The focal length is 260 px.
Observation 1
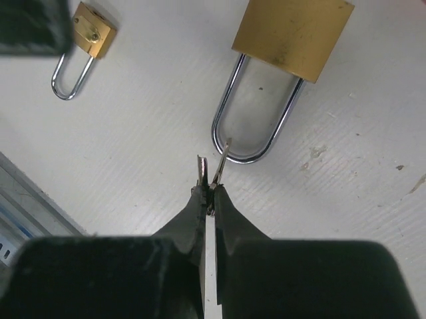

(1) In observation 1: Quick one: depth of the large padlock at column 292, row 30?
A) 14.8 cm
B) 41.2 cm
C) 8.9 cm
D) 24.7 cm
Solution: A)
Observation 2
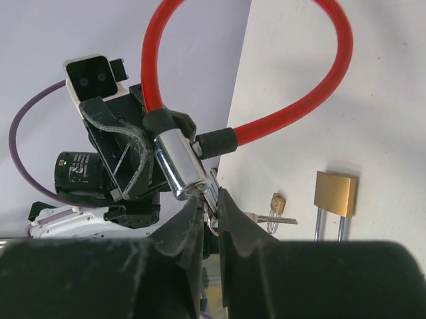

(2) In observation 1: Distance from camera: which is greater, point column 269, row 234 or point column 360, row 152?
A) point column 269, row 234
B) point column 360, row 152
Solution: A)
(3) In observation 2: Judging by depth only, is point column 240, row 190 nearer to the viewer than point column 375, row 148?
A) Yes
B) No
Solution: B)
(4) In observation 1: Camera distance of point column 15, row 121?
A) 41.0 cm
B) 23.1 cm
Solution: B)
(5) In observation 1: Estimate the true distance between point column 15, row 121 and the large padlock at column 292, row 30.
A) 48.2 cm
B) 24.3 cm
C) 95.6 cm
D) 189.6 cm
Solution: B)
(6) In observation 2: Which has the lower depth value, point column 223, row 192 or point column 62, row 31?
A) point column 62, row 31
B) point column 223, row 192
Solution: B)
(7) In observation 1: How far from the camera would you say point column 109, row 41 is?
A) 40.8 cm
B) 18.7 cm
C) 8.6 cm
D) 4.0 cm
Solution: B)
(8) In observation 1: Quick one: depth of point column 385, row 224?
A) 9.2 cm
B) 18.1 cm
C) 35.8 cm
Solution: B)
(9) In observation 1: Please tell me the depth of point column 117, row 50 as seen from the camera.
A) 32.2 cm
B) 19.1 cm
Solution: B)
